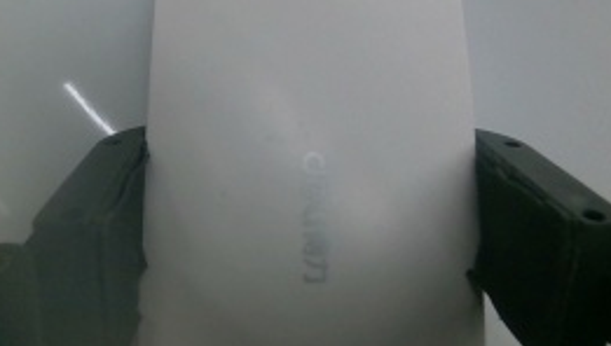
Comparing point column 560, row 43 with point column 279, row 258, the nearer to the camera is point column 279, row 258.
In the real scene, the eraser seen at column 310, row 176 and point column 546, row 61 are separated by 8.0 cm, point to point.
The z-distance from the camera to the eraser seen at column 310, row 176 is 8.8 cm.
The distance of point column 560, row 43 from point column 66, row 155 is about 13.0 cm.
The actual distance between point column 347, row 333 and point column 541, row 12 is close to 9.7 cm.
